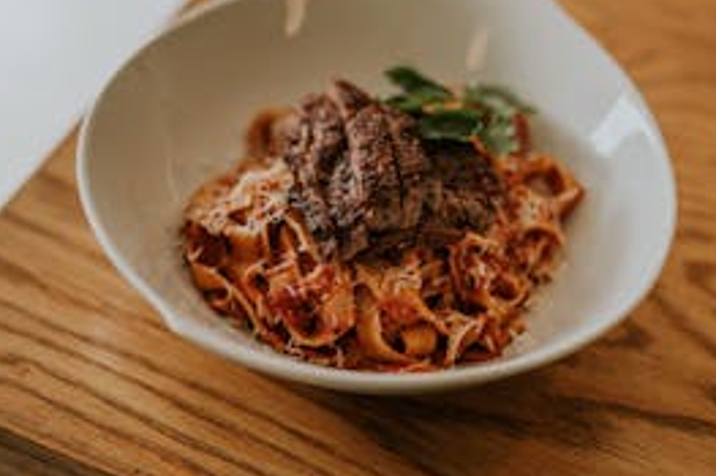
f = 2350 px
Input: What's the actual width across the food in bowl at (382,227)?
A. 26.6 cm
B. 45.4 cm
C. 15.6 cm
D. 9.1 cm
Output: C. 15.6 cm
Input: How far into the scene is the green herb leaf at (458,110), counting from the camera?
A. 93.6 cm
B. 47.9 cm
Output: A. 93.6 cm
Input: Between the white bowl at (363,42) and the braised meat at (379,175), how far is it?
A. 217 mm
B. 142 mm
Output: B. 142 mm
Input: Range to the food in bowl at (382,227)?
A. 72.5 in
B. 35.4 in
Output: B. 35.4 in
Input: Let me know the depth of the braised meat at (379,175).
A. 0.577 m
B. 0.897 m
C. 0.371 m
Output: B. 0.897 m
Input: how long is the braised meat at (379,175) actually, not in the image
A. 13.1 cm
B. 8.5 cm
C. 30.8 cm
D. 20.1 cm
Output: B. 8.5 cm
